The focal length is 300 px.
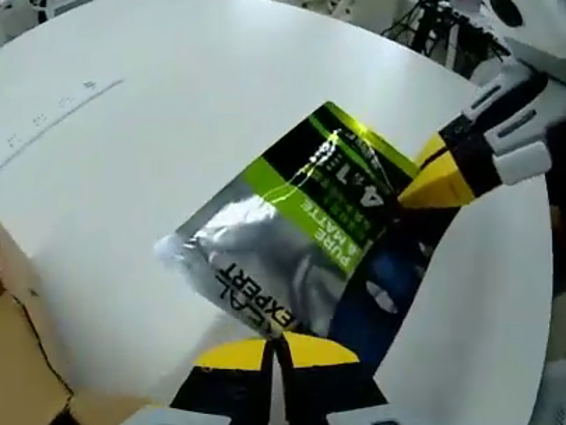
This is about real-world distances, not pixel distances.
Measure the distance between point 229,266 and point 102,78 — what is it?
1.157ft

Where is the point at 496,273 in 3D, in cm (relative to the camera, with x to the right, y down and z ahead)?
(19.5, 5.7, 21.4)

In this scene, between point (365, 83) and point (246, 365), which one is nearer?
point (246, 365)

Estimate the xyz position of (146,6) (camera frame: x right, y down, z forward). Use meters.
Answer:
(-0.315, -0.473, 0.505)

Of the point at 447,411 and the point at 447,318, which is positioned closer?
the point at 447,411

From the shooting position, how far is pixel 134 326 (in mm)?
162

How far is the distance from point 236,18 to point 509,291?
22.81 inches

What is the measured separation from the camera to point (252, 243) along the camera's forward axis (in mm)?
131

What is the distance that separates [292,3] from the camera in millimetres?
2858

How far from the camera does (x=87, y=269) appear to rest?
177 millimetres

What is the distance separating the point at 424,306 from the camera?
7.56 inches

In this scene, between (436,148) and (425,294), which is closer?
(436,148)

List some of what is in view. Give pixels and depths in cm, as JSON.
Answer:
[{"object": "white table", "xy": [171, 66], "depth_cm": 33.6}, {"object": "soft pouch", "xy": [303, 229], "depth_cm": 14.3}, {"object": "thin strip", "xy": [31, 130], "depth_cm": 24.8}]

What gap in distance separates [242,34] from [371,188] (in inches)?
15.11

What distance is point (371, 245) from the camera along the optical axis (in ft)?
0.508

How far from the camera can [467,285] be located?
205mm

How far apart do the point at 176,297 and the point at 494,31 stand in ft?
2.413

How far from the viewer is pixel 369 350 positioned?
137 millimetres
